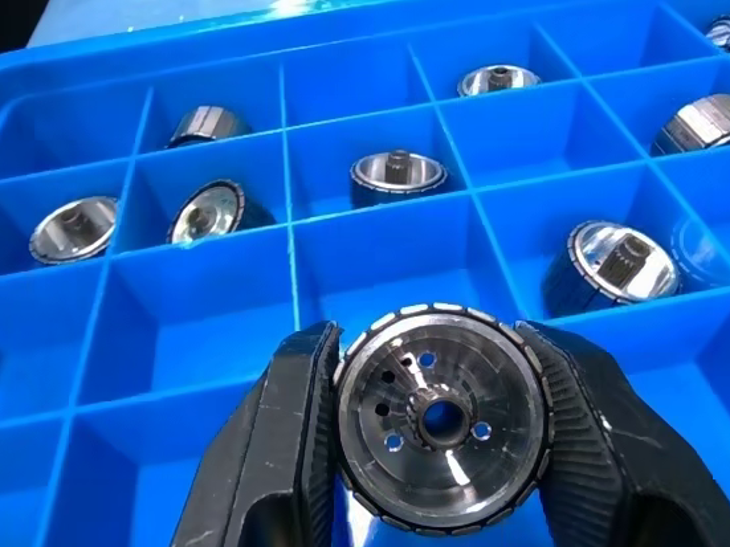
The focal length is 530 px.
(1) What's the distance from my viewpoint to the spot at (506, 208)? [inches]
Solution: roughly 6.0 inches
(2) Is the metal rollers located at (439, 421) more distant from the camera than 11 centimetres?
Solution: no
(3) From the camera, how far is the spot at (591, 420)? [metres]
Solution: roughly 0.067 metres
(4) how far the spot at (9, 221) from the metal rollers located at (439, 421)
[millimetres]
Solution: roughly 160 millimetres
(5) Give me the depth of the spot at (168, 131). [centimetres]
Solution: roughly 19.7 centimetres
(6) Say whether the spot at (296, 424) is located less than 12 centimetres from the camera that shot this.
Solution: yes
